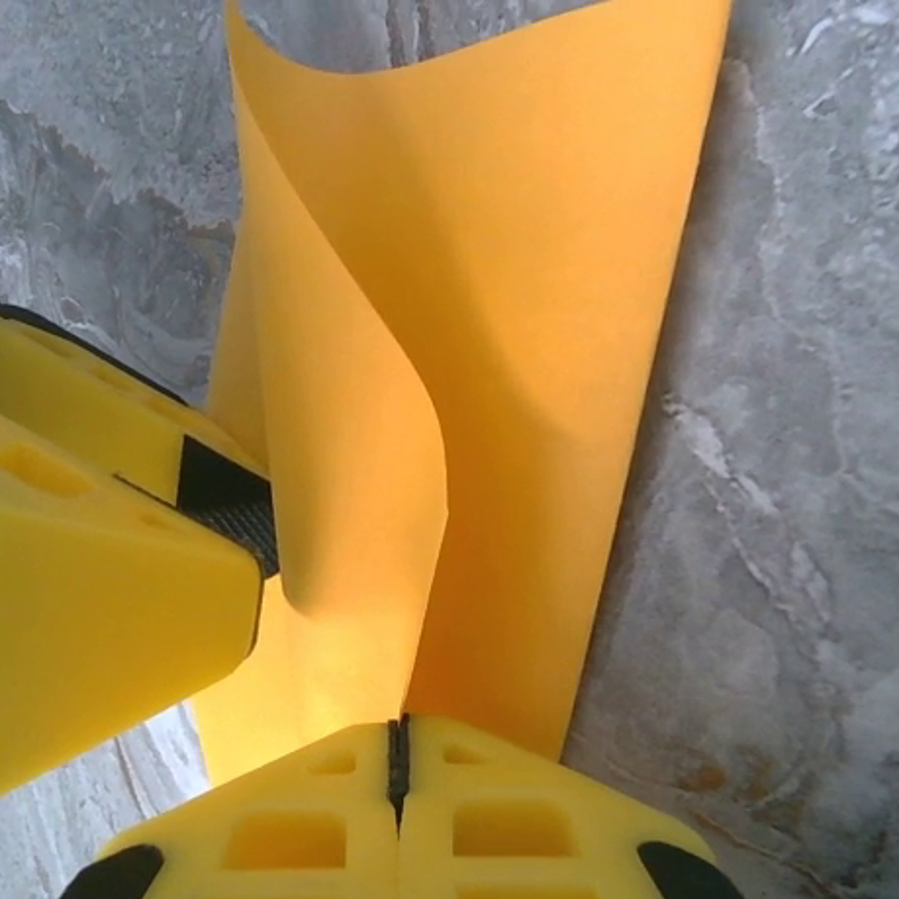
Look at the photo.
**Question:** What distance along the pointing axis separates the jaws from the orange-yellow paper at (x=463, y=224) in cm? Return JSON.
**Answer:** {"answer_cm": 4.0}

**Question:** how far left or right do the fingers have to go to be in line with the orange-yellow paper
Use cm. Return JSON. Use signs: + is right.
**Answer:** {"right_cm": 0.9}

